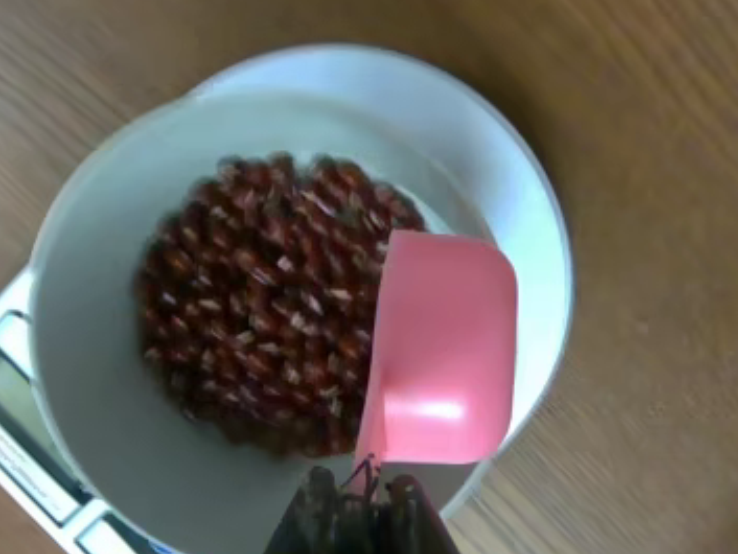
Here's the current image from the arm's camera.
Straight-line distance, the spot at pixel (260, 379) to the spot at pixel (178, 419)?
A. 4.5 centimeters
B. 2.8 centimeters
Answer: B.
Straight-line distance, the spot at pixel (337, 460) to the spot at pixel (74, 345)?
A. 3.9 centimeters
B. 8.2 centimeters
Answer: B.
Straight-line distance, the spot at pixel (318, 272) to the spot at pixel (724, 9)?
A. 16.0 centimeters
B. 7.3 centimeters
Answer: A.
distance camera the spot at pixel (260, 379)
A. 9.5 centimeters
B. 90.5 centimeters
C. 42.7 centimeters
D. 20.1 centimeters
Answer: D.
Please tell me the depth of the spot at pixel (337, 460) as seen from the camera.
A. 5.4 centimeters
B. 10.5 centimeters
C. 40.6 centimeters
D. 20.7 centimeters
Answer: D.
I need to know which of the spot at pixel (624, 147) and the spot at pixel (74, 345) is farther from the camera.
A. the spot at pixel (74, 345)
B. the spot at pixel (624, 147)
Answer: B.
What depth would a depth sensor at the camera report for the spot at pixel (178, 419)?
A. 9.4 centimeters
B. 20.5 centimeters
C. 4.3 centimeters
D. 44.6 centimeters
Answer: B.
